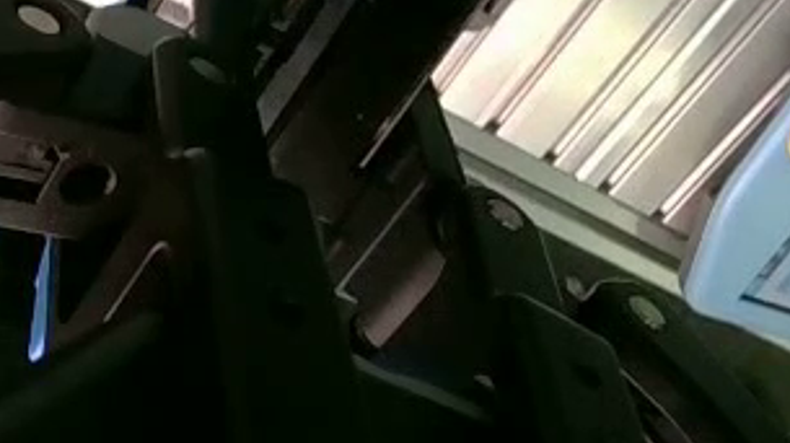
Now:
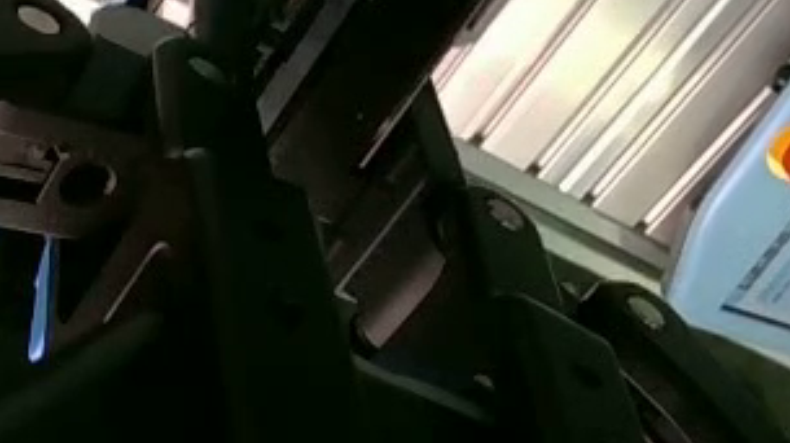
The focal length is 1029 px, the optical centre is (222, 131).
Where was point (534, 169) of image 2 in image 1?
[550, 157]
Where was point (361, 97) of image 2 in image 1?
moved
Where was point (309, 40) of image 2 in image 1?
moved
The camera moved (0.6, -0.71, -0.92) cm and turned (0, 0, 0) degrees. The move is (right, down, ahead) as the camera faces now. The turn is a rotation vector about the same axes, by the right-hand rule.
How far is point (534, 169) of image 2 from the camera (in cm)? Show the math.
In image 1: (550, 157)
Lens distortion: small
Without the rotation = (550, 157) rotated by (0, 0, 0) degrees = (550, 157)
Disparity in x = 550 - 534 = 16 px
Pixels from centre = 550 - 222 = 328 px
Depth = (focal length × move right - pixels from centre × move ahead) / disparity = (1029 × 0.6 - 328 × (-0.92)) / 16 = (617.4 - (-301.76)) / 16 = 919.16 / 16 = 57.4 cm
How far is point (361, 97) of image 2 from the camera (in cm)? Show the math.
In image 1: it moved, so can't triangulate
Estimated depth ≈ 13.8 cm
